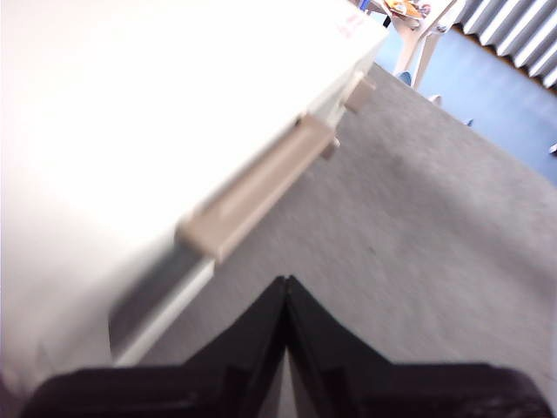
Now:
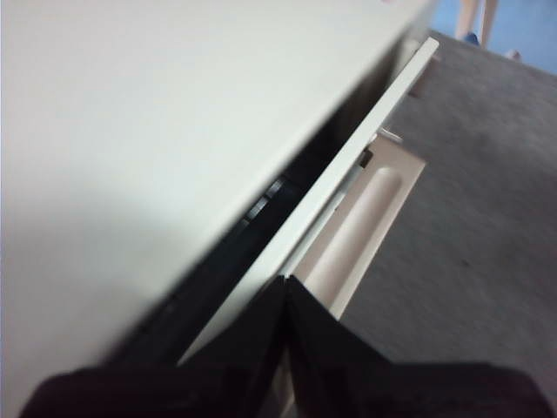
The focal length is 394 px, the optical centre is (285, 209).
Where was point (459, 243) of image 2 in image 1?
[370, 234]
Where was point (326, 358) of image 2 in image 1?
on the gripper
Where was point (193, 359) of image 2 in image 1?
on the gripper
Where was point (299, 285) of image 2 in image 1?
on the gripper
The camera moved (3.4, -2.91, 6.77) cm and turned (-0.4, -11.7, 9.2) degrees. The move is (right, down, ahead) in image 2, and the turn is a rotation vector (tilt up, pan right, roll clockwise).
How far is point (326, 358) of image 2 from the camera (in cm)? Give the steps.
In image 1: it moves with the camera, so can't triangulate
Estimated depth ~ 8.0 cm
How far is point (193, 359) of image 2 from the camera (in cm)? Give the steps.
In image 1: it moves with the camera, so can't triangulate
Estimated depth ~ 8.1 cm
